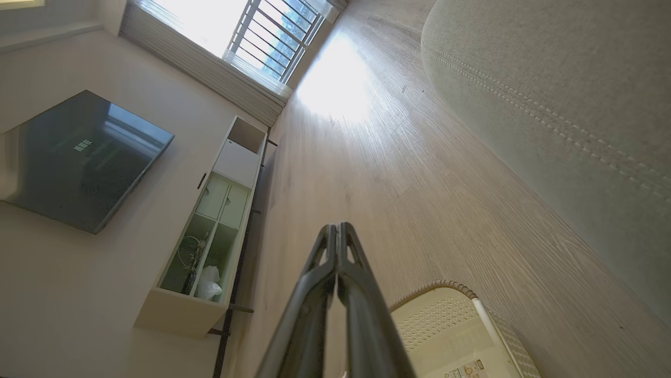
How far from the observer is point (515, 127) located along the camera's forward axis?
21.8cm

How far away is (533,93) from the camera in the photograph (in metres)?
0.191

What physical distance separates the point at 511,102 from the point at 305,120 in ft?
7.023

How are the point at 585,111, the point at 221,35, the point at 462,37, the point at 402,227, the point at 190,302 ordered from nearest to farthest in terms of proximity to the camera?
the point at 585,111, the point at 462,37, the point at 402,227, the point at 190,302, the point at 221,35

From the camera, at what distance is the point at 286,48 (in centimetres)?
337.0

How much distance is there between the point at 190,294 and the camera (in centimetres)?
125.1

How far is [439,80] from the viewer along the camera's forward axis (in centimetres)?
34.8

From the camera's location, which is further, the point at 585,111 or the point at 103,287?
the point at 103,287

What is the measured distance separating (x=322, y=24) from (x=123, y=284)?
3.268 meters

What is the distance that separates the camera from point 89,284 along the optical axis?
1274mm

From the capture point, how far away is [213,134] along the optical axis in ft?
9.092

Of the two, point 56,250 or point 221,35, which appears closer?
point 56,250

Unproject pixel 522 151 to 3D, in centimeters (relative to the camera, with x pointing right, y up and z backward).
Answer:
(16.3, 3.2, -22.1)

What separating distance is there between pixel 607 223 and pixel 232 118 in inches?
137.32

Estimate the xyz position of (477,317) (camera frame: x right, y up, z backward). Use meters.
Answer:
(0.222, -0.200, -0.398)

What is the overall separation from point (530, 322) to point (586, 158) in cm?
37.9

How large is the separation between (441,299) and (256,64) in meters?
3.745

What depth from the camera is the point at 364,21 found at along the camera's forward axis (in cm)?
205.1

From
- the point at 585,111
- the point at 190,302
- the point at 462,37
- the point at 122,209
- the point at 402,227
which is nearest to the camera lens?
the point at 585,111

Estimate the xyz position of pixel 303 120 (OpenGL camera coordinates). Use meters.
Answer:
(-0.282, 0.618, -2.355)

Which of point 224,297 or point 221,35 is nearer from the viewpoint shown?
point 224,297

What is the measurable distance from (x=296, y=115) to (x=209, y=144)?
927 mm

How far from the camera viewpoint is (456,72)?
0.296 metres
